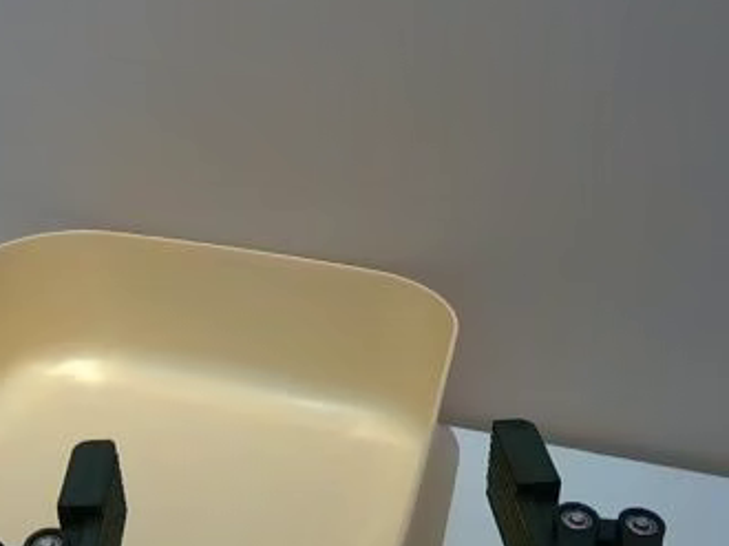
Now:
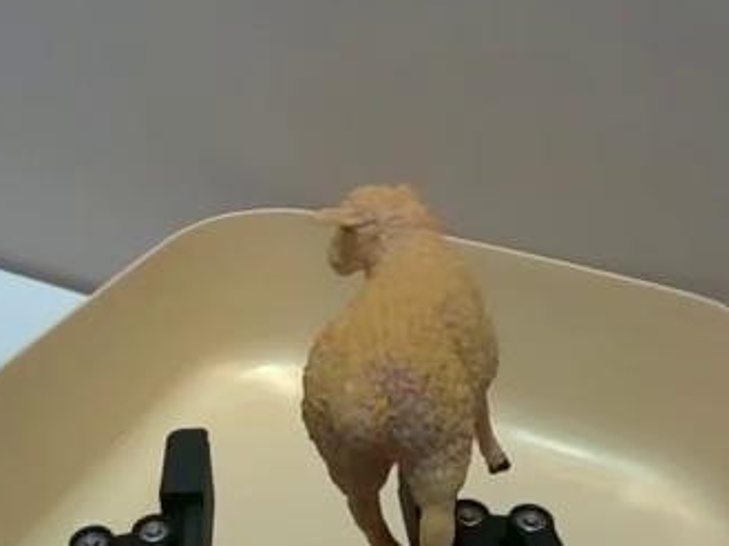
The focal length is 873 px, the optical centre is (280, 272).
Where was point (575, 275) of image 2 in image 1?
[302, 265]
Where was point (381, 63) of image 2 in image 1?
[152, 111]
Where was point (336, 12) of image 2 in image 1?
[118, 74]
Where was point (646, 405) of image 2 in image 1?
[361, 364]
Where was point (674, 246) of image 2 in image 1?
[368, 239]
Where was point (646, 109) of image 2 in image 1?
[335, 138]
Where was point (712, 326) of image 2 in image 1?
[396, 294]
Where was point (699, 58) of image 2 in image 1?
[362, 100]
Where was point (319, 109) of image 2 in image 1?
[108, 149]
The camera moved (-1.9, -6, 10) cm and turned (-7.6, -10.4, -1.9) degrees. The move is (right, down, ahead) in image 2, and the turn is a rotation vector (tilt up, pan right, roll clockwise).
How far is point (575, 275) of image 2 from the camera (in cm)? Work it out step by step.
Same point in image 1: (302, 265)
Lens distortion: small
Corrected for the turn = (302, 265) rotated by (7.6, 10.4, 1.9) degrees = (467, 150)
Disparity in y = 150 - 275 = -125 px
Pixels from centre = 150 - 272 = -122 px
Depth = (focal length * move down - pixels from centre * move ahead) / disparity = (873 * (-6) - (-122) * 10) / (-125) = (-5238 - (-1220)) / (-125) = -4018 / (-125) = 32.1 cm
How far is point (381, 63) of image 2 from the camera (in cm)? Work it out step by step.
Same point in image 1: (152, 111)
Lens distortion: small
Corrected for the turn = (152, 111) rotated by (7.6, 10.4, 1.9) degrees = (317, -12)
Disparity in y = -12 - 63 = -75 px
Pixels from centre = -12 - 272 = -284 px
Depth = (focal length * move down - pixels from centre * move ahead) / disparity = (873 * (-6) - (-284) * 10) / (-75) = (-5238 - (-2840)) / (-75) = -2398 / (-75) = 32.0 cm
